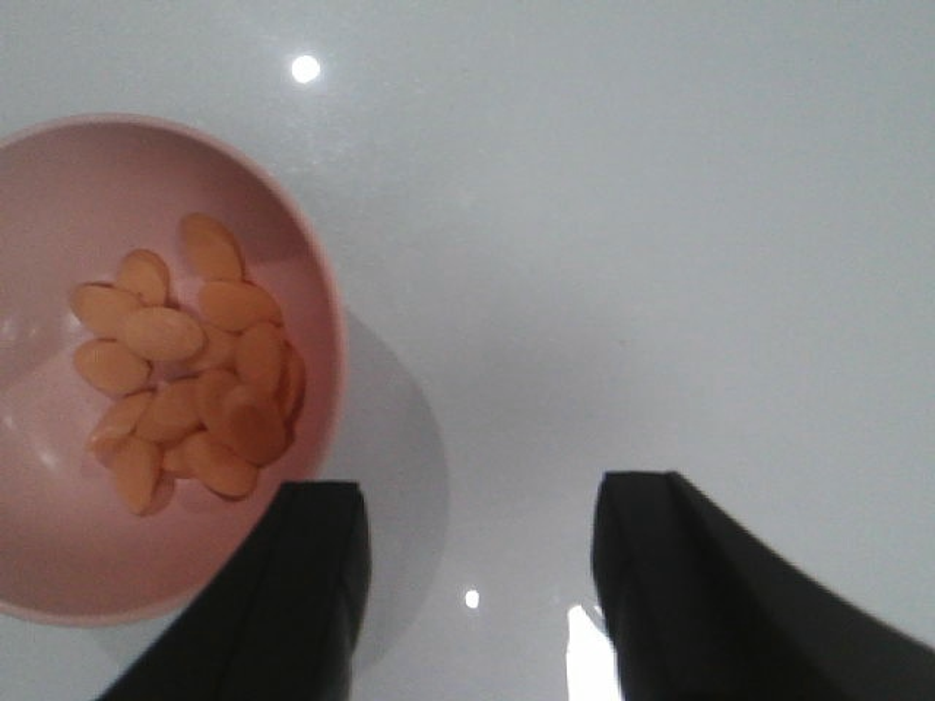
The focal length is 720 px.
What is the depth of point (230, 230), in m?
0.22
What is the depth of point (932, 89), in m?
0.25
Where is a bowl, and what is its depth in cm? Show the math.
Position in the image: (95, 186)
Edge pixels: (173, 123), (173, 606)
Size in pixels = 606 - 123 = 483 px
Real size ≈ 12.9 cm
Distance = focal length × real size / size in pixels = 720 × 12.9 / 483 = 19.2 cm
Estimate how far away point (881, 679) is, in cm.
6.6
